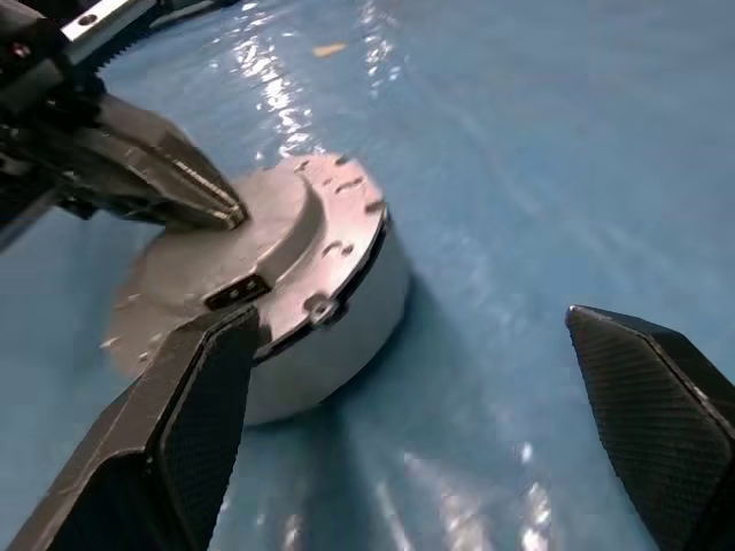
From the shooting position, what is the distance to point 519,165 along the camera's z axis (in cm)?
19.0

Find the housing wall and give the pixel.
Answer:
[343,334]

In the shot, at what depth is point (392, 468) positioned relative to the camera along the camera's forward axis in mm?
115

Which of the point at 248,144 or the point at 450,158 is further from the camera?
the point at 248,144

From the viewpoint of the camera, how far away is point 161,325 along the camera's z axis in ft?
0.394

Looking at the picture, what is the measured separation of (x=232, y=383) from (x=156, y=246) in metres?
0.074

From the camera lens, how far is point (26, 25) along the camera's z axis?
12.3 centimetres

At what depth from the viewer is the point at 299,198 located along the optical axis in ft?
0.424

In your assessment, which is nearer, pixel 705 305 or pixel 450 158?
pixel 705 305

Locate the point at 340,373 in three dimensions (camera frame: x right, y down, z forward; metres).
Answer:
(-0.005, 0.026, 0.122)

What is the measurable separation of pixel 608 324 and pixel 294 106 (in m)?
0.247

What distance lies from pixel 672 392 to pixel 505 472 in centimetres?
5.1

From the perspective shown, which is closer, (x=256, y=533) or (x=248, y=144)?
(x=256, y=533)

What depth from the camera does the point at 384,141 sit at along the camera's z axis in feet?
0.760

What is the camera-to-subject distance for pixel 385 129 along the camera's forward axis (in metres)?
0.239

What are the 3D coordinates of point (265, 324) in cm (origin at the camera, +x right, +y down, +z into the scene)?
(-2.3, 1.2, 11.0)

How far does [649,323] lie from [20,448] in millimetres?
188

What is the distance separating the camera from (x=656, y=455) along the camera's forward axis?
0.234ft
